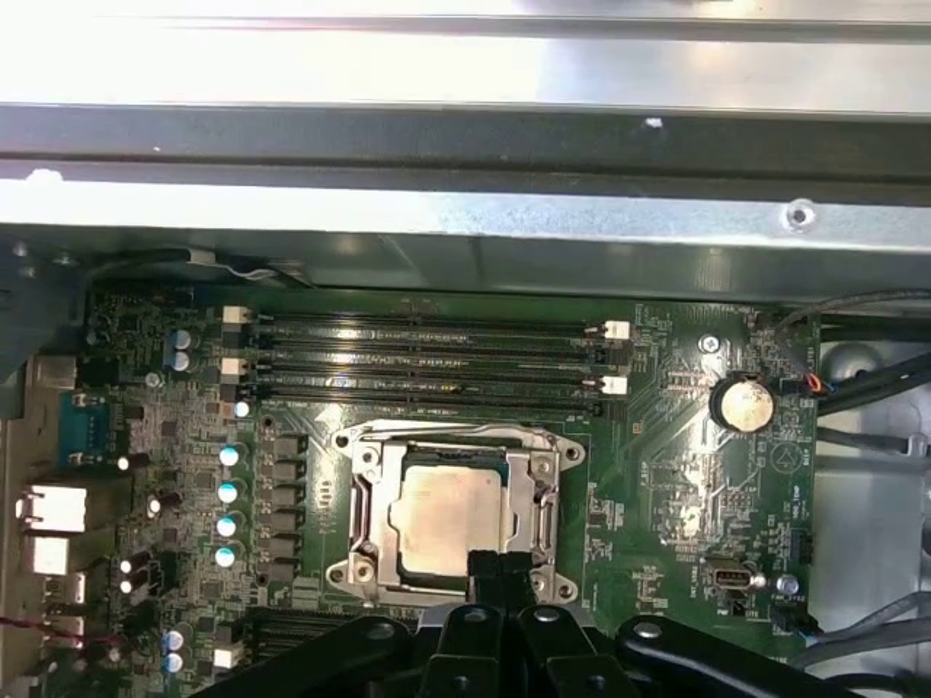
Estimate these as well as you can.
breadth of the round silver coin battery = 2.4 centimeters.
the round silver coin battery camera distance = 22.4 centimeters.
the cpu cover distance from viewpoint = 23.3 centimeters.
real distance the cpu cover located at (454, 438) to the round silver coin battery located at (742, 404) = 11.3 centimeters.
